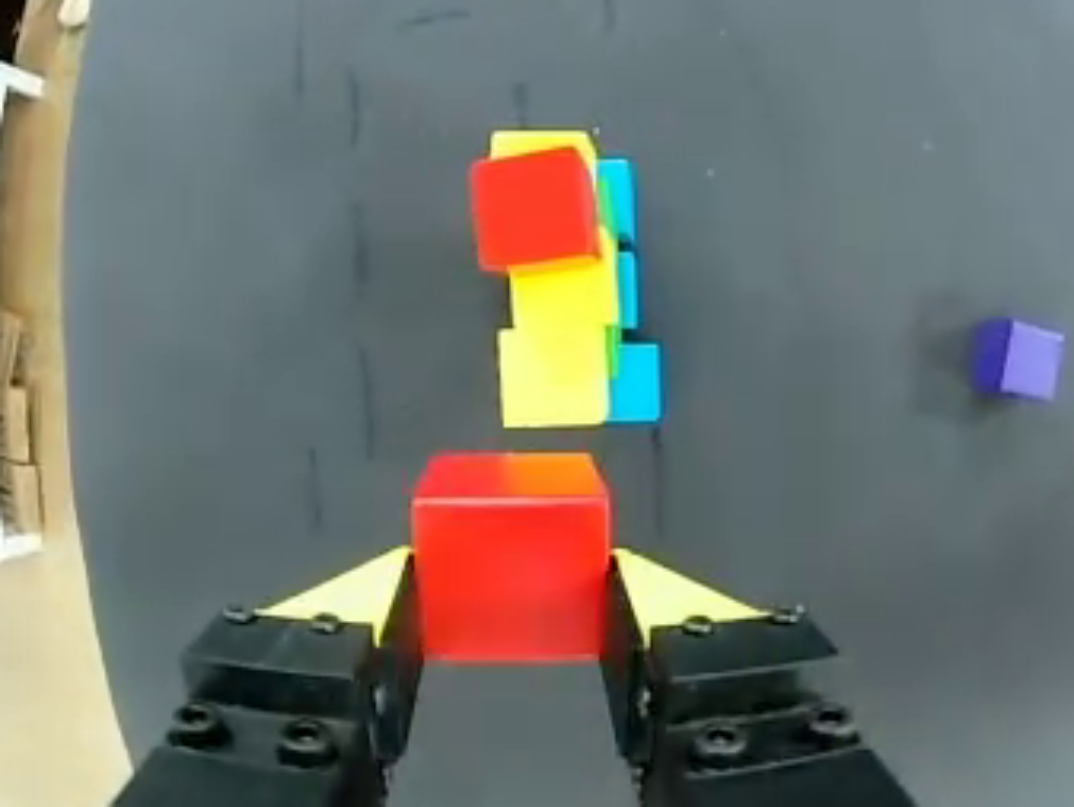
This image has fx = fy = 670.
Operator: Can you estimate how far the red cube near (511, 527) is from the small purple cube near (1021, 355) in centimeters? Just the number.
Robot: 23.9
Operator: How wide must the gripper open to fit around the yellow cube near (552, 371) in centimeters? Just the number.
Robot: 3.1
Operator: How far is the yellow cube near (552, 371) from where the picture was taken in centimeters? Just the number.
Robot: 20.1
